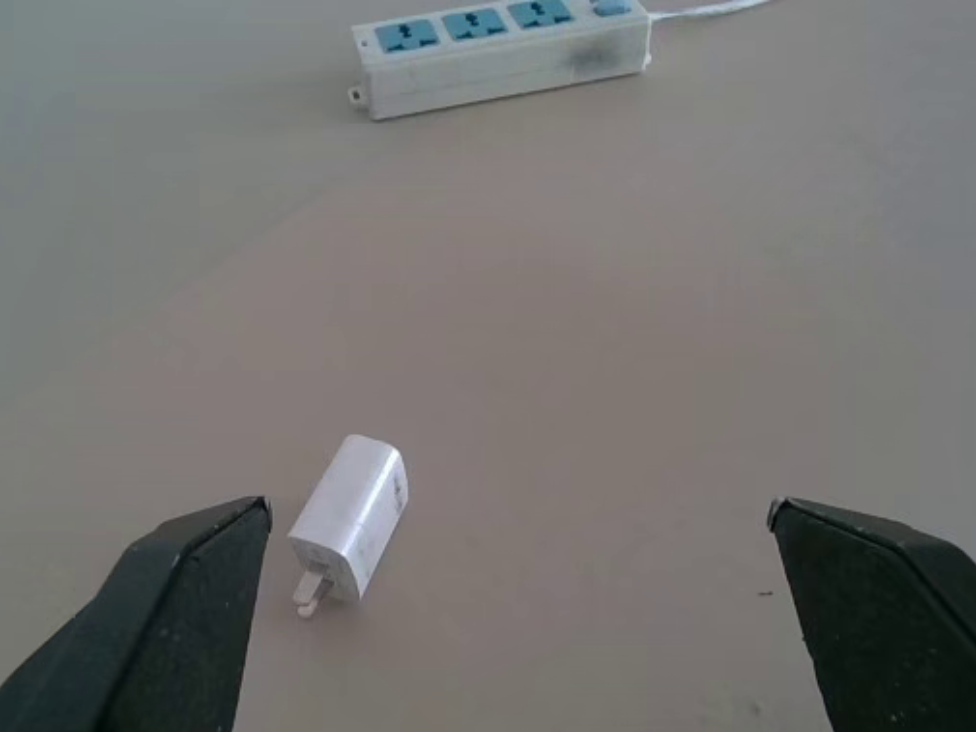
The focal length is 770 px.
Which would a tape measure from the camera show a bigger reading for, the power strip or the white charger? the power strip
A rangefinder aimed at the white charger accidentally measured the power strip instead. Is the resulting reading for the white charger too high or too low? too high
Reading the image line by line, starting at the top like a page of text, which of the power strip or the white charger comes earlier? the power strip
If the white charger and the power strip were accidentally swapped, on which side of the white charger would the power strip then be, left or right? left
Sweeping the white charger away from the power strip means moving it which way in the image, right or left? left
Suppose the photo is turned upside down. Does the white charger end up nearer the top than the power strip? yes
